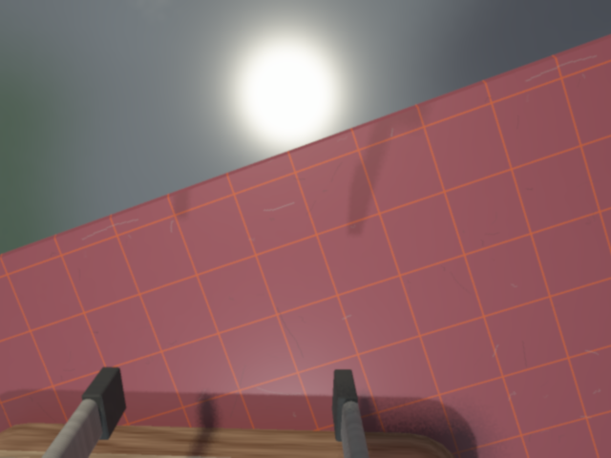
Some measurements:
Prompt: How much distance separates the camera from point (89, 37)?
Response: Roughly 0.979 metres from the viewpoint.

Prompt: How much distance separates the camera from point (500, 78)?
Response: Roughly 0.187 metres from the viewpoint.

Prompt: How much distance separates the camera from point (209, 271)?
Response: Roughly 0.203 metres from the viewpoint.

Prompt: How much distance separates the camera from point (564, 378)?
Response: Roughly 0.200 metres from the viewpoint.

Prompt: How much distance separates the camera from point (376, 409)?
Response: Roughly 0.207 metres from the viewpoint.

Prompt: How much distance separates the camera from point (105, 153)?
Response: Roughly 1.007 metres from the viewpoint.

Prompt: Need depth of point (373, 305) from the camera.
Response: About 0.201 metres.

